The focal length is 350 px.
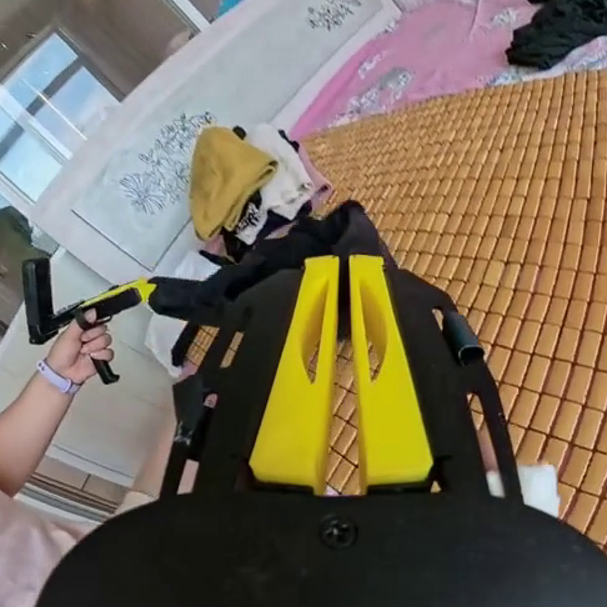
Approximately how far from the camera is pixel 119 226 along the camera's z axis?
1184mm

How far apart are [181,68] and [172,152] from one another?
0.344 m

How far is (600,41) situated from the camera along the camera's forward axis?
510 millimetres

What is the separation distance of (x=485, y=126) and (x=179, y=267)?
105.9 cm

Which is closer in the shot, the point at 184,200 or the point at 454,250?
the point at 454,250

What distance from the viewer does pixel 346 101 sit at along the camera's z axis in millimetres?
1270

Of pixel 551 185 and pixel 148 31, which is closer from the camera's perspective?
pixel 551 185

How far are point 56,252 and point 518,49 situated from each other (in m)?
1.681

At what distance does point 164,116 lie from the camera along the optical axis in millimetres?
1152

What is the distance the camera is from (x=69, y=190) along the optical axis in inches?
41.75

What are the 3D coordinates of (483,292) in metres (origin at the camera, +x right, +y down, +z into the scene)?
(0.270, -0.011, 0.484)

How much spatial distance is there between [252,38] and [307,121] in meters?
0.449

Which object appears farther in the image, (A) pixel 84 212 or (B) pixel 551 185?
(A) pixel 84 212

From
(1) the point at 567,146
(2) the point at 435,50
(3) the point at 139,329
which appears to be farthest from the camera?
(3) the point at 139,329

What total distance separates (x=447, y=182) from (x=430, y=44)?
0.914m

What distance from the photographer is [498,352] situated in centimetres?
42.4

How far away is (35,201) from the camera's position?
104.2cm

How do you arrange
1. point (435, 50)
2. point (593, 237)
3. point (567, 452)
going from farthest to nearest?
1. point (435, 50)
2. point (593, 237)
3. point (567, 452)

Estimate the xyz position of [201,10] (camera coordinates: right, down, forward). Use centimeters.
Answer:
(-48.6, -124.9, 116.8)

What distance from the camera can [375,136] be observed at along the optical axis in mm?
963

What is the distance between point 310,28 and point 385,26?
507 millimetres

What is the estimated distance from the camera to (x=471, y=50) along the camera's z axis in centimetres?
87.7

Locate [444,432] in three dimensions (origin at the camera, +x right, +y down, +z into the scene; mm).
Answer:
(28, 27, 65)
